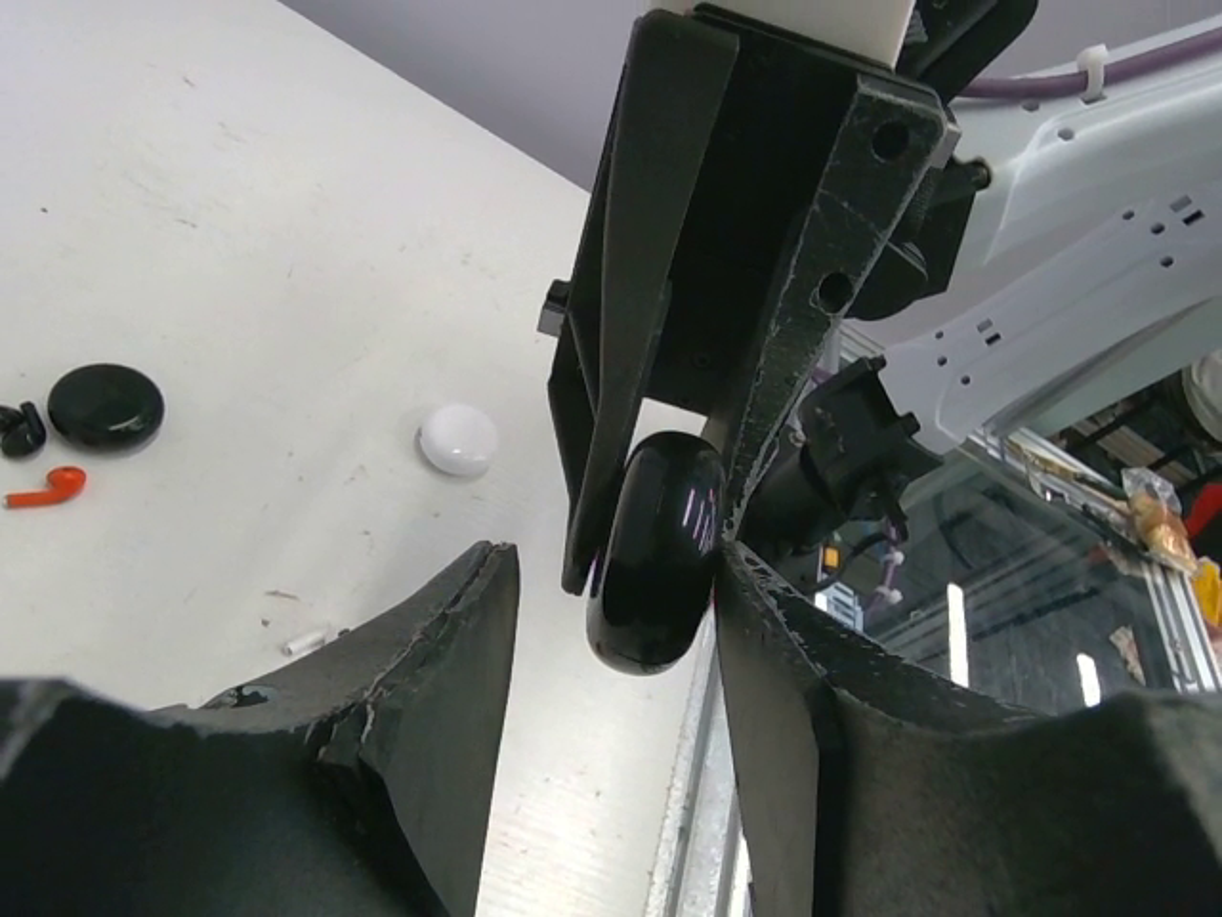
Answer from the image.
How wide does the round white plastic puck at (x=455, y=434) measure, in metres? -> Around 0.049 m across.
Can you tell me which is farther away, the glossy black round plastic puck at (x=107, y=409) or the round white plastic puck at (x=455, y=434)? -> The round white plastic puck is farther.
